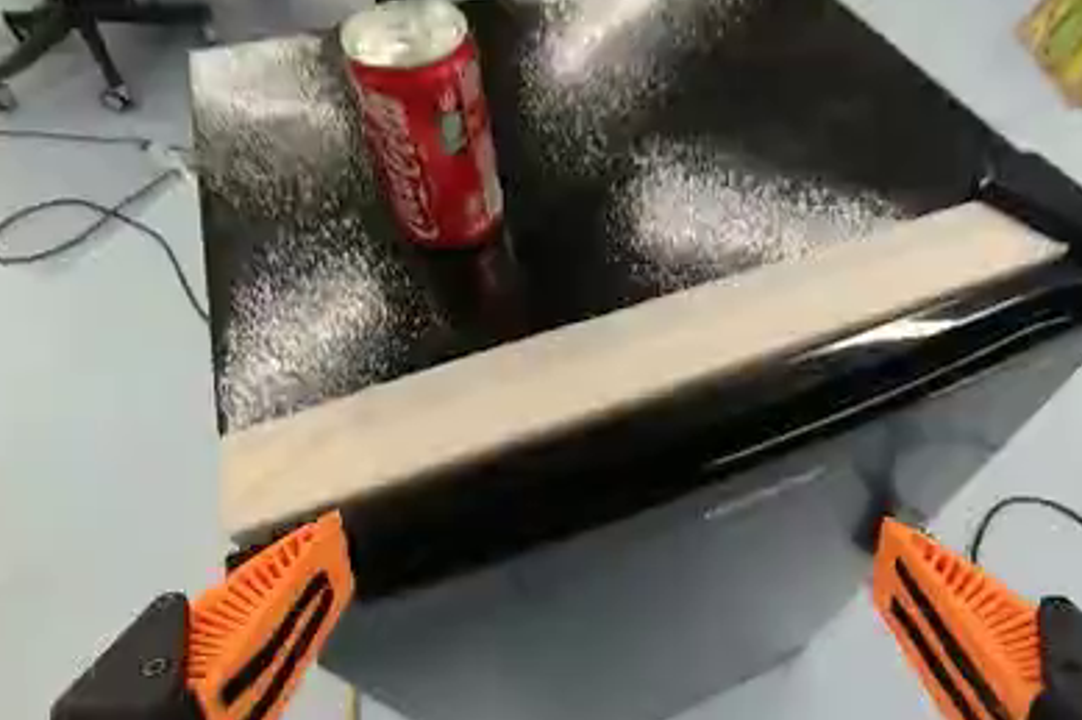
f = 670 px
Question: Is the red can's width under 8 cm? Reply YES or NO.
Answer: YES

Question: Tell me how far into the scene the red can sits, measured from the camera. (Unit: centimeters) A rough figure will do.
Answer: 28

